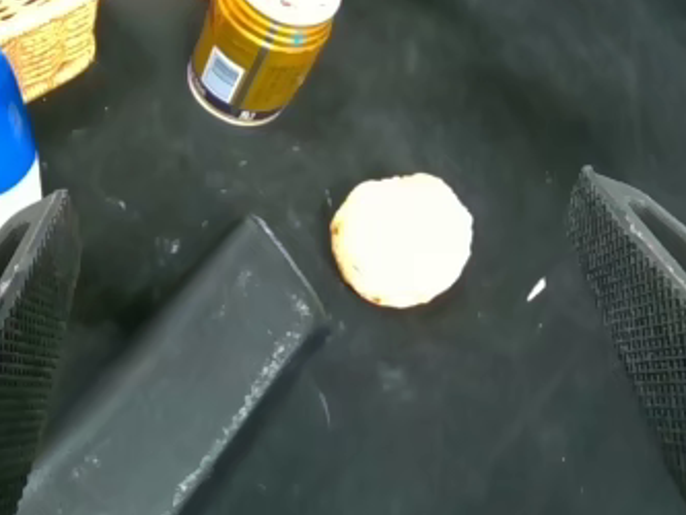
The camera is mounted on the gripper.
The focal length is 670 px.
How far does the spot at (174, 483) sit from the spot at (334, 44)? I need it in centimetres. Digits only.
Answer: 30.1
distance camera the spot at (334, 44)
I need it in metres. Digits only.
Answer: 0.449
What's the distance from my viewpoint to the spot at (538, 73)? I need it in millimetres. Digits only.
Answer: 523
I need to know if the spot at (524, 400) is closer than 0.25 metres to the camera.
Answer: No
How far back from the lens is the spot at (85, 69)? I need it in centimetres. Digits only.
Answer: 36.2
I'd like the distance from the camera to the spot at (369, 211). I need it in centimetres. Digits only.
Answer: 36.8
